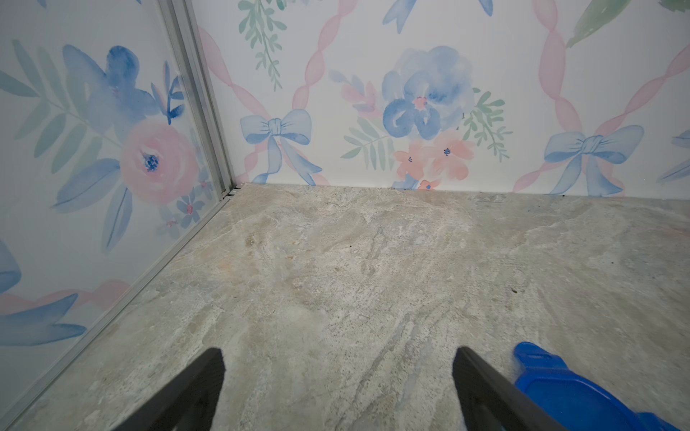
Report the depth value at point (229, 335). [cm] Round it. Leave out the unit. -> 23
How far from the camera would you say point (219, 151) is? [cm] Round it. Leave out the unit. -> 48
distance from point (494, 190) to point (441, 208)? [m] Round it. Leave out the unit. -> 0.13
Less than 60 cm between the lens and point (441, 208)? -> yep
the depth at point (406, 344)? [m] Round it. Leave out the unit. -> 0.22
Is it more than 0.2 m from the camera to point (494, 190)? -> yep
